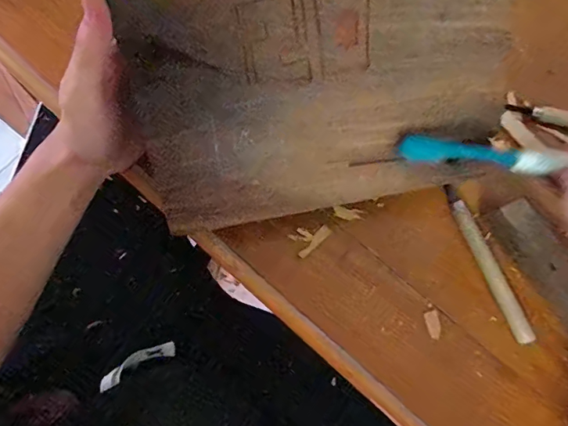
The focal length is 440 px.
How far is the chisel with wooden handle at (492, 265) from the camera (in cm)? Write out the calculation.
Edges: (446, 184), (528, 344)
Real size ≈ 12.8 cm
Apparent size = √((528 − 446)² + (344 − 184)²) = 180 px
Distance = focal length × real size ÷ apparent size = 440 × 12.8 ÷ 180 = 31.3 cm
